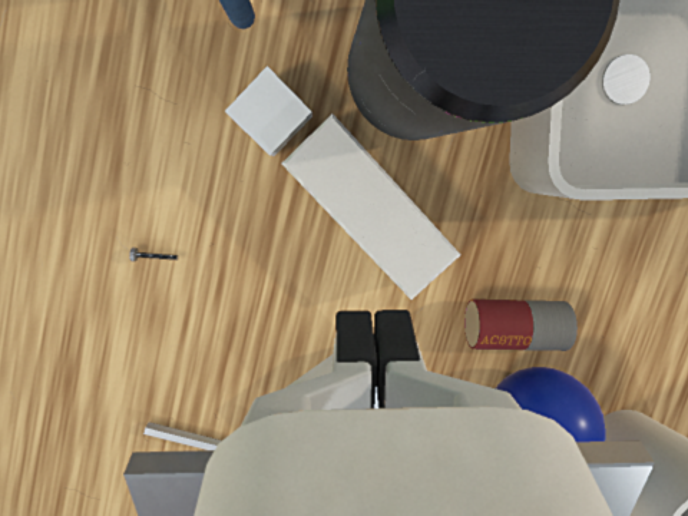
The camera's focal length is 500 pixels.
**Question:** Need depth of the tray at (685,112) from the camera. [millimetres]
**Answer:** roughly 256 mm

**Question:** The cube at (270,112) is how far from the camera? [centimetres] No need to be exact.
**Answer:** roughly 22 cm

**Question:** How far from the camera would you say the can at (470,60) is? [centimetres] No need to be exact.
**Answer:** roughly 13 cm

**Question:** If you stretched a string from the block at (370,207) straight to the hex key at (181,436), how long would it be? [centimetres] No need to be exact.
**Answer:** roughly 16 cm

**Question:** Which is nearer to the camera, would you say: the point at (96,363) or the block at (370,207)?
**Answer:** the block at (370,207)

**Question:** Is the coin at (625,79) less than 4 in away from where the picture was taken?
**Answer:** no

